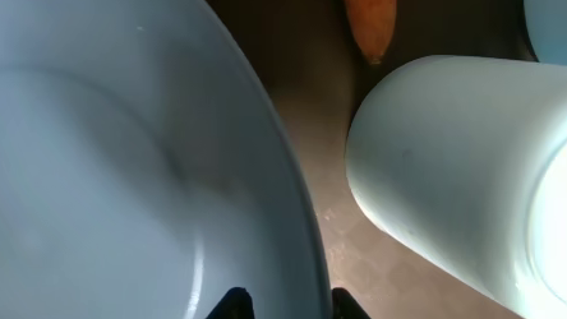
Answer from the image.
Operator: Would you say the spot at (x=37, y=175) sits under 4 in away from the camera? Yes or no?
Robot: No
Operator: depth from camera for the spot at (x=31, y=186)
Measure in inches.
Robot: 5.2 in
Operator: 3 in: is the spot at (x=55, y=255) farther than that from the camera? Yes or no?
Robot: Yes
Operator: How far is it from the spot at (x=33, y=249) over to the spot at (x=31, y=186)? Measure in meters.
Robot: 0.020 m
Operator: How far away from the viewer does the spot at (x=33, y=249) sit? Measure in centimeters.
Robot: 13.3 cm
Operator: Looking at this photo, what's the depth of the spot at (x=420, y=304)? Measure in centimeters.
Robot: 17.7 cm
